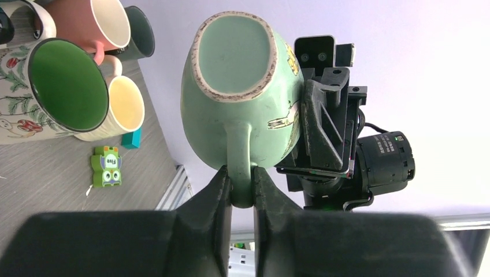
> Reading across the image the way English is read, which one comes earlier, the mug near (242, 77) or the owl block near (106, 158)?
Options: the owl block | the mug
the owl block
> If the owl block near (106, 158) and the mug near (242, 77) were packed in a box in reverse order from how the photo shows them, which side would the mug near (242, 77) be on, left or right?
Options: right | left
left
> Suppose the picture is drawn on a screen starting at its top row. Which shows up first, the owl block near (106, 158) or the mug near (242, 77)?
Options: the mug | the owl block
the mug
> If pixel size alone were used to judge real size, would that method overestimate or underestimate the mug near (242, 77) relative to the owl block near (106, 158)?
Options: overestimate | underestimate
overestimate
